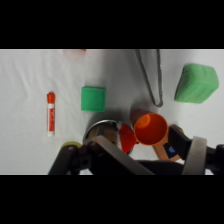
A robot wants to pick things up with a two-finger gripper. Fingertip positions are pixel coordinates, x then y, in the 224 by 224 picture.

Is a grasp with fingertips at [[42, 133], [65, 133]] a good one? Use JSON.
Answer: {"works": false, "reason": "off_balance"}

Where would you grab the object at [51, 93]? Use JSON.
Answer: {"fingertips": [[44, 114], [59, 115]]}

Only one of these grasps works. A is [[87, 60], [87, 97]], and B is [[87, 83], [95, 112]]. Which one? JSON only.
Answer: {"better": "B", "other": "finger_hits_object"}

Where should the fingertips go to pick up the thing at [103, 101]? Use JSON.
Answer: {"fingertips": [[78, 97], [109, 99]]}

